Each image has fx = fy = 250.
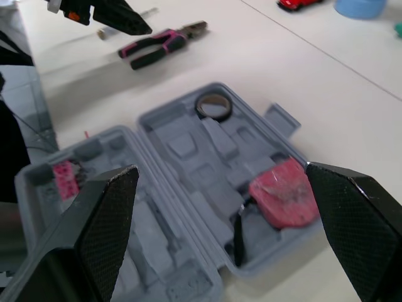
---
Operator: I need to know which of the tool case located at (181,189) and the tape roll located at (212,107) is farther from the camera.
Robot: The tape roll
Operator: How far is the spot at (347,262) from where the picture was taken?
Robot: 3.0in
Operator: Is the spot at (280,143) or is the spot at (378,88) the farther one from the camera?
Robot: The spot at (378,88)
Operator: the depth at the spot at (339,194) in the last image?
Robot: 3.1in
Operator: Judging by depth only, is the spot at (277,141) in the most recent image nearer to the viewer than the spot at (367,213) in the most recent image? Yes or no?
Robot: No
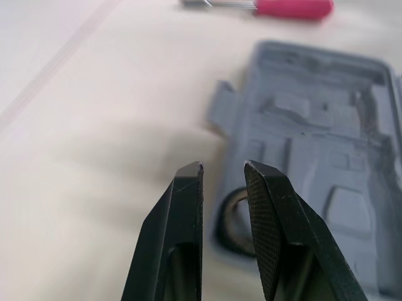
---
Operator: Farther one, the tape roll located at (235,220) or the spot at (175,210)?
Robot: The tape roll located at (235,220)
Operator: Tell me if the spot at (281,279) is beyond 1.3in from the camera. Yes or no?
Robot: Yes
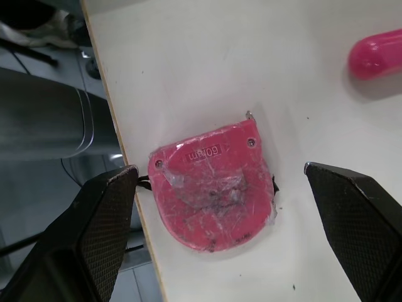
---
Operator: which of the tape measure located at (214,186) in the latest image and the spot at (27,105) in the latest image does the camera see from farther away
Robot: The spot at (27,105) in the latest image
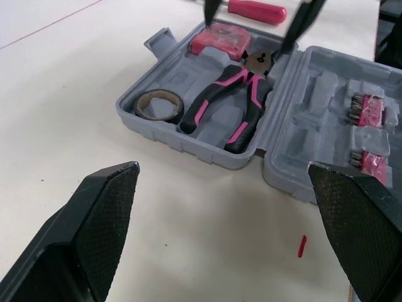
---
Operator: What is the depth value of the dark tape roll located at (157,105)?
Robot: 8.7in
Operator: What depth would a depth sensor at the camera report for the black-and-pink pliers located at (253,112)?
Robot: 8.4in
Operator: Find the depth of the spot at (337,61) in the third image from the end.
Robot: 8.7in
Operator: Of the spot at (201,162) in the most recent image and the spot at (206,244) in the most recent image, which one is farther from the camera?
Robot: The spot at (201,162) in the most recent image
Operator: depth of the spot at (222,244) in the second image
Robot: 5.0in
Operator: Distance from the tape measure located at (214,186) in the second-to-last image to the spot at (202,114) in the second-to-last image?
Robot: 1.6in
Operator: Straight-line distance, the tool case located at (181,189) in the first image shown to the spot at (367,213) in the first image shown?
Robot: 6.8in
